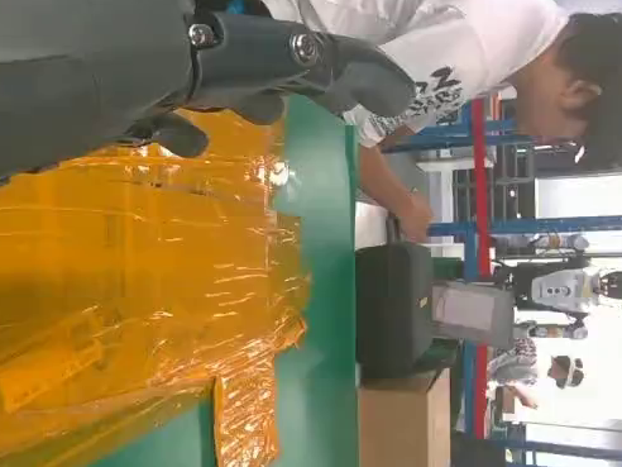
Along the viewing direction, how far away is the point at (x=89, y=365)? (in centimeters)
35.4 cm
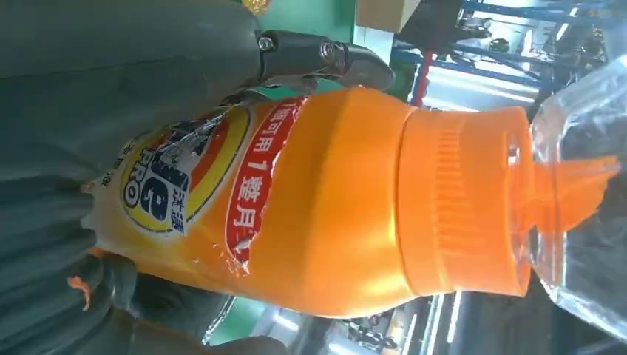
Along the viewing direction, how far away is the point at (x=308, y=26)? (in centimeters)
63.3 cm
